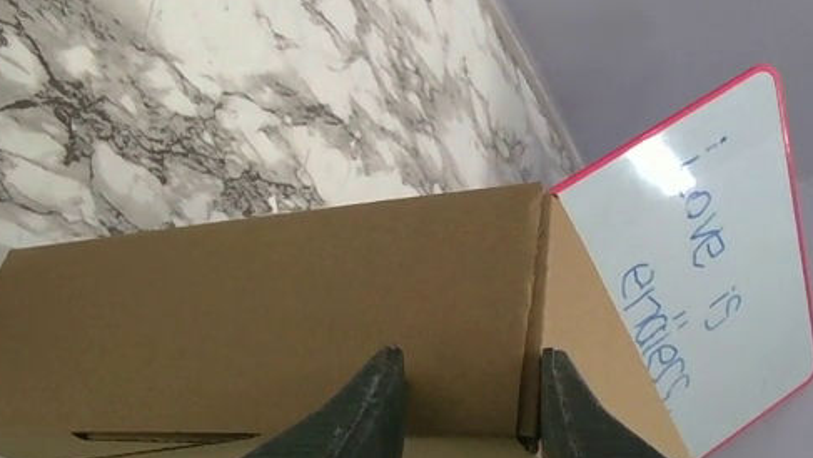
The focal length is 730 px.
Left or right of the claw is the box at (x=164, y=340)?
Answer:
left
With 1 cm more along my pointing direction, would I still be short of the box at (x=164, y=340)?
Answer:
yes
